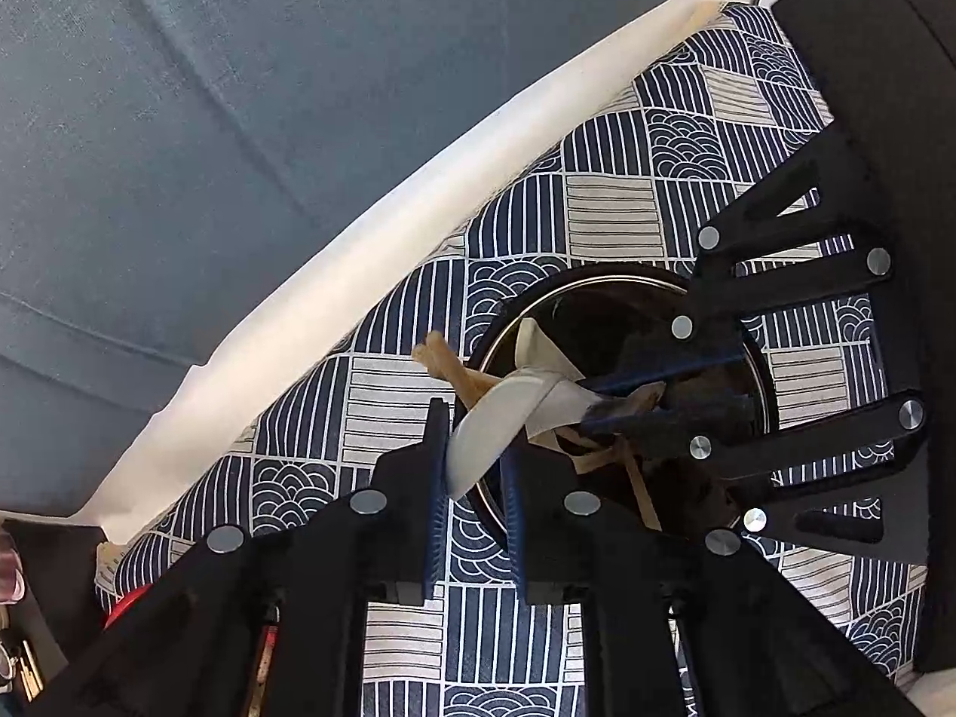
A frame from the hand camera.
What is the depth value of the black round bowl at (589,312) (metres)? 0.160 m.
